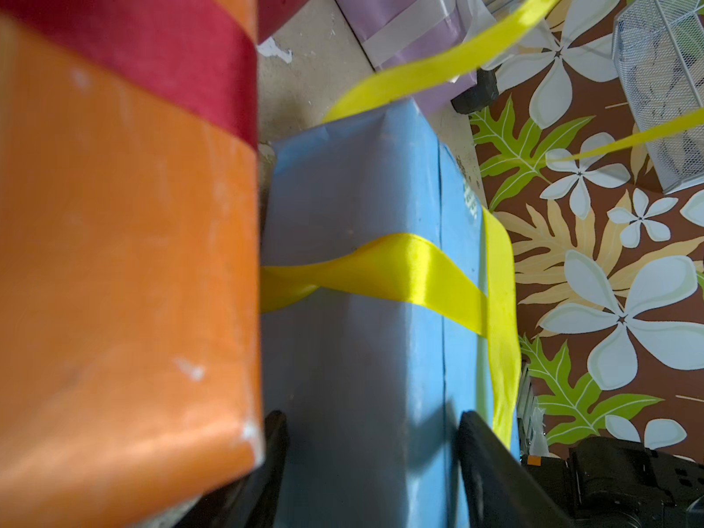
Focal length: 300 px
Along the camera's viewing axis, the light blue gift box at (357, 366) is 9 centimeters out.
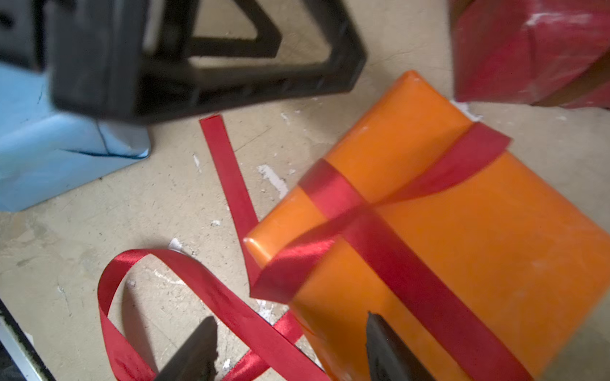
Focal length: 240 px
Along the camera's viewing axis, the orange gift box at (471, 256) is 12 centimeters out.
